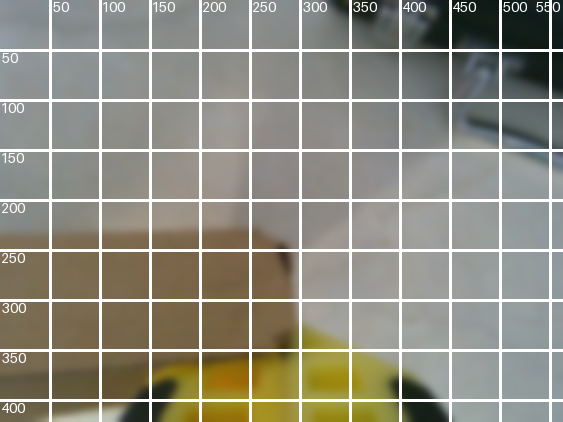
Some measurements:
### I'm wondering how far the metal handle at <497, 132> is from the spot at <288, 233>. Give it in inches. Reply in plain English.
About 5.5 inches.

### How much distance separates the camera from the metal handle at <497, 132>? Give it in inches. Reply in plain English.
7.9 inches or so.

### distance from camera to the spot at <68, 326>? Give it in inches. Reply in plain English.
About 2.8 inches from the camera.

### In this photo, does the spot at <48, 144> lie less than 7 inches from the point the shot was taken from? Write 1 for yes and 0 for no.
0

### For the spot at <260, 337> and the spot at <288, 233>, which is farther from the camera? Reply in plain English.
The spot at <288, 233> is further away.

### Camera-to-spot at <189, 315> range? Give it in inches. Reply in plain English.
The depth is 3.0 inches.

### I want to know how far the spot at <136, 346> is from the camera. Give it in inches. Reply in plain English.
Estimated at 2.7 inches.

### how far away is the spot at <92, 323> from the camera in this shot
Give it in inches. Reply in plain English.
Close to 2.9 inches.

